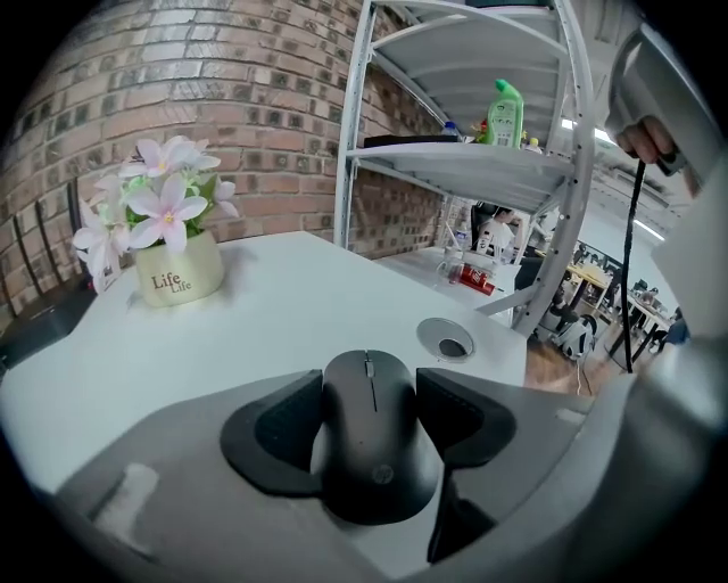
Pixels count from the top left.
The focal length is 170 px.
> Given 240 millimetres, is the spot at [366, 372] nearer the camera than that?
Yes
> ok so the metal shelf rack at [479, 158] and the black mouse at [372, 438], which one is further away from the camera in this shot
The metal shelf rack is more distant.
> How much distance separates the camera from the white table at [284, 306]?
186 millimetres.
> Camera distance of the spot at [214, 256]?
188 millimetres from the camera.
